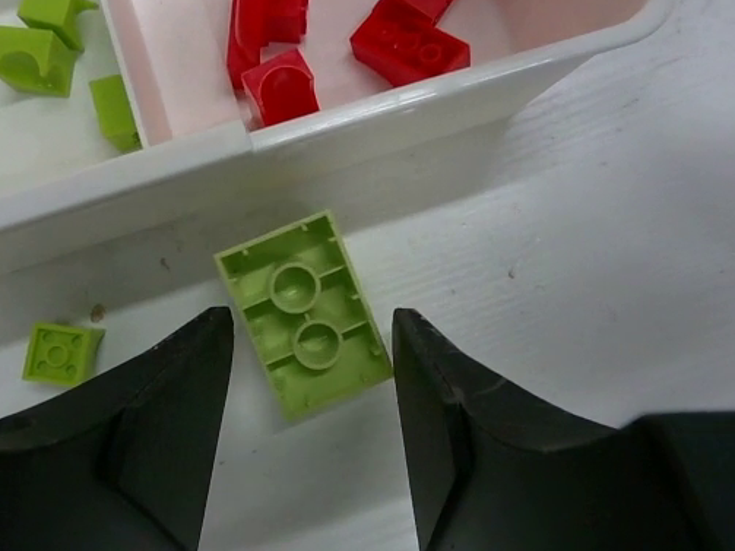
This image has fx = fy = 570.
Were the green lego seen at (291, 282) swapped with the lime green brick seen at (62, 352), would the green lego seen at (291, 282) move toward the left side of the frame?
yes
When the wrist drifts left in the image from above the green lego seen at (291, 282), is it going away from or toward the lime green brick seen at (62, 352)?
toward
